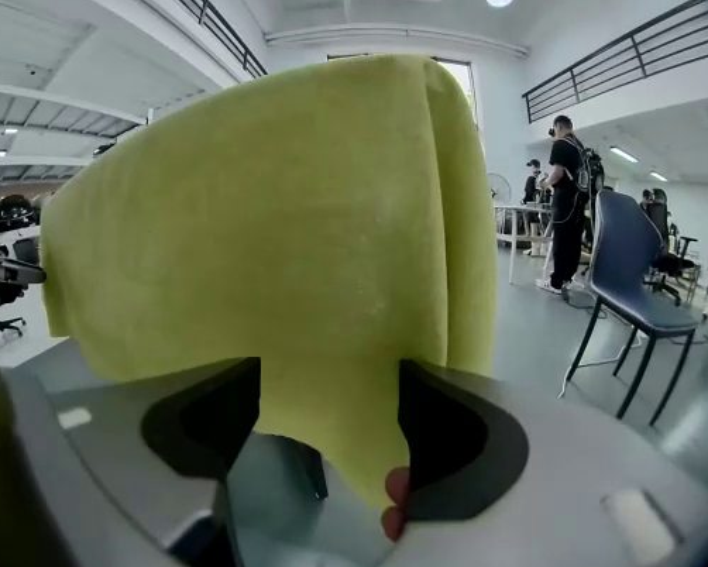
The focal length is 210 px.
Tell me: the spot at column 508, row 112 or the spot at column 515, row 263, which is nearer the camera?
The spot at column 515, row 263

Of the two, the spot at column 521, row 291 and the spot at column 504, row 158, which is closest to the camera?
The spot at column 521, row 291

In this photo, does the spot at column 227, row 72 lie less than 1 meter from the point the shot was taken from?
No

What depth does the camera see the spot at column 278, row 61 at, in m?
About 3.00 meters

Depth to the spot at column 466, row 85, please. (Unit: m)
About 3.38 meters

